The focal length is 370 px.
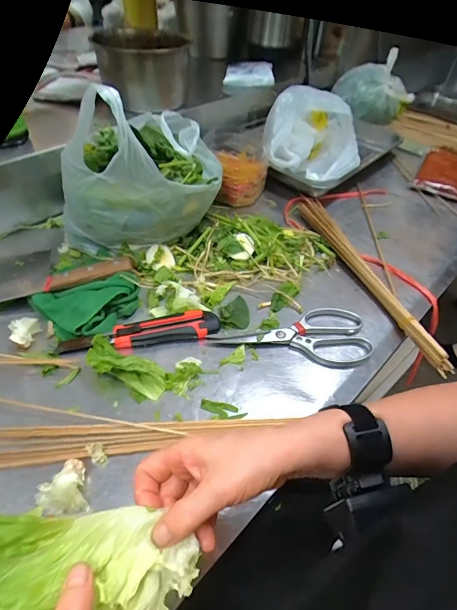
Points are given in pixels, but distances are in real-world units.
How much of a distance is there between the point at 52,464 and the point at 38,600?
187mm

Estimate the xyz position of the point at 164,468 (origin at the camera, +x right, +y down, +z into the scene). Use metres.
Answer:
(-0.049, 0.125, 0.281)

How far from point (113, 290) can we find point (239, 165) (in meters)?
0.376

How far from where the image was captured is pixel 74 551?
0.777ft

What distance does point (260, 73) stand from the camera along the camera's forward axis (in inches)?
36.29

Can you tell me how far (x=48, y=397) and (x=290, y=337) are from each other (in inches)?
12.46

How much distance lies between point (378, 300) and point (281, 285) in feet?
0.501

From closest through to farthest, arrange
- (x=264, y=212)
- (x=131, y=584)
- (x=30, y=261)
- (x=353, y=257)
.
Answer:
(x=131, y=584)
(x=30, y=261)
(x=353, y=257)
(x=264, y=212)

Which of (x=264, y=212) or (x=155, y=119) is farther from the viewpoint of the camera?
(x=264, y=212)

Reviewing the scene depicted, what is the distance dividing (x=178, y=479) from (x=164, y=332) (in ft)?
0.806

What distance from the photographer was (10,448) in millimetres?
399

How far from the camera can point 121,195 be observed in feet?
1.725

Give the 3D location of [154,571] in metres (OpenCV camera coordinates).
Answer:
(-0.050, 0.178, 0.245)

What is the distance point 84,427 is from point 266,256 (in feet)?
1.223

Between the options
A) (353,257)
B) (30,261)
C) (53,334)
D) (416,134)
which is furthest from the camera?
(416,134)

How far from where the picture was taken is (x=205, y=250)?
63.8 cm

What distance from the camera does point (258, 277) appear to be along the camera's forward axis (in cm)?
60.7

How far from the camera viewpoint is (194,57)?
110.5 cm

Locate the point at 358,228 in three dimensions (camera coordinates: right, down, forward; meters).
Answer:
(0.257, -0.151, 0.728)

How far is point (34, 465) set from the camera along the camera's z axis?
0.385 m

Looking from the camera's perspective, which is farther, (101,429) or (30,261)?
(30,261)

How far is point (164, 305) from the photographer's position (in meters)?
0.553
